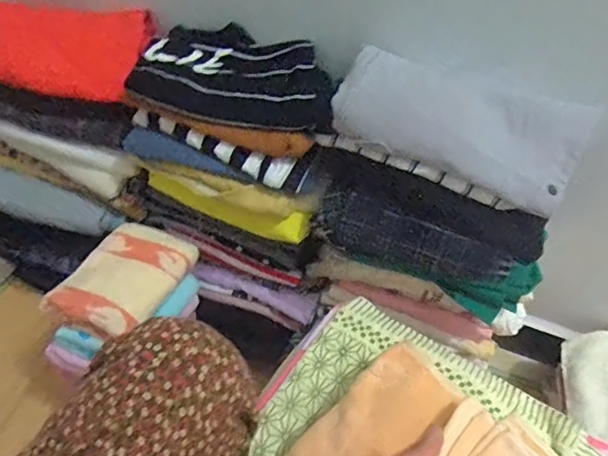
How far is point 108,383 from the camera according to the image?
0.388 m

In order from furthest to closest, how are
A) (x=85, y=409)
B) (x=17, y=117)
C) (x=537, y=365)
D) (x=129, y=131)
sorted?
(x=537, y=365) → (x=17, y=117) → (x=129, y=131) → (x=85, y=409)

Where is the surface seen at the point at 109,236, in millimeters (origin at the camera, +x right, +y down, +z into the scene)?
(-274, 12, 738)

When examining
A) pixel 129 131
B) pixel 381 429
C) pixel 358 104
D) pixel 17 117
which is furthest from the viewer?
pixel 17 117

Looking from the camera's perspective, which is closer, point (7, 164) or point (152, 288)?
point (152, 288)

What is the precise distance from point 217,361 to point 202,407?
0.115 feet

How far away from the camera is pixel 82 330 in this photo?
2.083 feet

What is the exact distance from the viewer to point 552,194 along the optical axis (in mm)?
530

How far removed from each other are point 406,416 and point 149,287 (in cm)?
39.4

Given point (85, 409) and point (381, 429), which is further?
point (381, 429)

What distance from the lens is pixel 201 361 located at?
0.392 metres

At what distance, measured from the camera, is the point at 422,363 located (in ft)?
1.565

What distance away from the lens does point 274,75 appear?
619 mm

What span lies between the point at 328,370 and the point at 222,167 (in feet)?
0.909

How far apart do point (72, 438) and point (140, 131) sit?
1.331 feet

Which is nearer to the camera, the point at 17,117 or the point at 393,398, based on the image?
the point at 393,398

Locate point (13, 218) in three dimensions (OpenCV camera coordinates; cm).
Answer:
(-43.9, -1.5, 79.9)

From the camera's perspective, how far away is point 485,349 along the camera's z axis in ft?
2.376

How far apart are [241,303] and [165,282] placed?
0.139 m

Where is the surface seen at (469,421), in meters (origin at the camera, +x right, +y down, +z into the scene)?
(0.138, 0.161, 0.413)

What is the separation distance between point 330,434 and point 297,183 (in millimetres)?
298

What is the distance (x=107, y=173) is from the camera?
2.390 ft

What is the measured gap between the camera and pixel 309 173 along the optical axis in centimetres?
62.2
